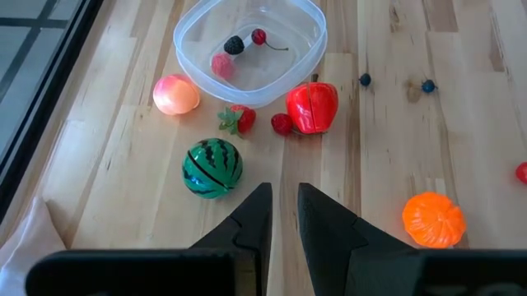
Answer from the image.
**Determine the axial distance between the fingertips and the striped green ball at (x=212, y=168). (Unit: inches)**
5.2 inches

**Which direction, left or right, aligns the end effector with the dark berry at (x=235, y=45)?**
left

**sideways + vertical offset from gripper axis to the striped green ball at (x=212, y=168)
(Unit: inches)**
2.4 inches left / 1.8 inches down

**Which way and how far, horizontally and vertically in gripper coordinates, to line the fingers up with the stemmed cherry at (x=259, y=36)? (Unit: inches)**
0.8 inches left / 3.1 inches up

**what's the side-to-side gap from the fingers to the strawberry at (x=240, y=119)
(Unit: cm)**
4.0 centimeters left

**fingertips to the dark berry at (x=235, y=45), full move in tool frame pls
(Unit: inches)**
2.0 inches left / 2.6 inches up / 11.1 inches forward

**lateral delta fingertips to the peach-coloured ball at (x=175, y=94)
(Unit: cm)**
11.5 centimeters left

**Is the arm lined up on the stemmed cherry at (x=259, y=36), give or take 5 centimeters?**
no

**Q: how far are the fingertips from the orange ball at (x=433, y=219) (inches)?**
7.9 inches

